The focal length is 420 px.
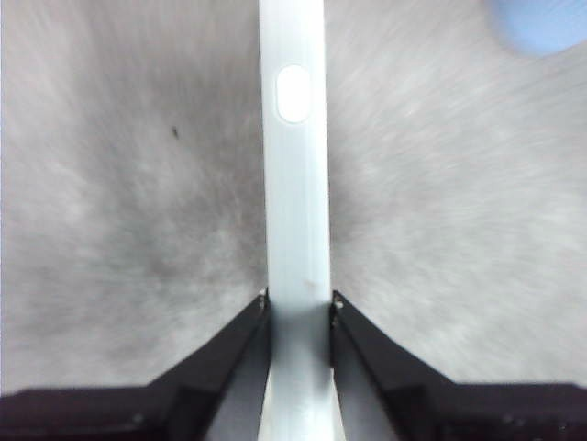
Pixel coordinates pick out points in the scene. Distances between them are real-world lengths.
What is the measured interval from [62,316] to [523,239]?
21.9cm

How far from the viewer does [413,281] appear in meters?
0.201

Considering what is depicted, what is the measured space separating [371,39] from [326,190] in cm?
12.8

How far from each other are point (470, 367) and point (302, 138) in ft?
0.491

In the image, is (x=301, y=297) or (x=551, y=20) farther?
(x=551, y=20)

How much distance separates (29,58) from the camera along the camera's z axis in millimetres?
192

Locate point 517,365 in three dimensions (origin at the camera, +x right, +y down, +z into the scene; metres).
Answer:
(0.105, 0.070, 0.203)

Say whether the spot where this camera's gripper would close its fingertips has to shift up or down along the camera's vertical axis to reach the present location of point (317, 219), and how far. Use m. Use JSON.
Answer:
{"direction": "up", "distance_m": 0.027}

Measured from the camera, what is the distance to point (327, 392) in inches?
4.66

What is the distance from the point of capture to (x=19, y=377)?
6.97 inches

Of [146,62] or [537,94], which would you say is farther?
[537,94]

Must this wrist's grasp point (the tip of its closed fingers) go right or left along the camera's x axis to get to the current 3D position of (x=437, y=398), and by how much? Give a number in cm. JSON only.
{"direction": "right", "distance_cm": 1.8}

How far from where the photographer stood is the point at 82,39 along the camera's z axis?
0.640 feet

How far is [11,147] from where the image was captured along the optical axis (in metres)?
0.187

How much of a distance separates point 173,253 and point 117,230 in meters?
0.027

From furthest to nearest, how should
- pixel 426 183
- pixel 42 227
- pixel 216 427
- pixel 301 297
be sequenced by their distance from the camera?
pixel 426 183 → pixel 42 227 → pixel 301 297 → pixel 216 427

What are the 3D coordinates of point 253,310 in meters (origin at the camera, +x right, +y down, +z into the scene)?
(-0.013, 0.025, 0.114)

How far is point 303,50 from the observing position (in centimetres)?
11.3

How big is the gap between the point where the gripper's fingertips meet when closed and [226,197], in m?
0.080

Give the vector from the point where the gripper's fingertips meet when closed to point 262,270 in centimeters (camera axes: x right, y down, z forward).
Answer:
(-1.7, -0.4, 6.0)

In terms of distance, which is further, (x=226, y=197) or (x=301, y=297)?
(x=226, y=197)

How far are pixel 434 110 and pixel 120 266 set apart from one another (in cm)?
16.8

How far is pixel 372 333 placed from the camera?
0.101m

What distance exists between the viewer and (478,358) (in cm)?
20.1

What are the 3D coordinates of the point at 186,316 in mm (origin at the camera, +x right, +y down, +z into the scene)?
(-51, 43, 187)

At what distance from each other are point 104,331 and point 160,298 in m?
0.027

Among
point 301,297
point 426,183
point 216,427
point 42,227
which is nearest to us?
point 216,427
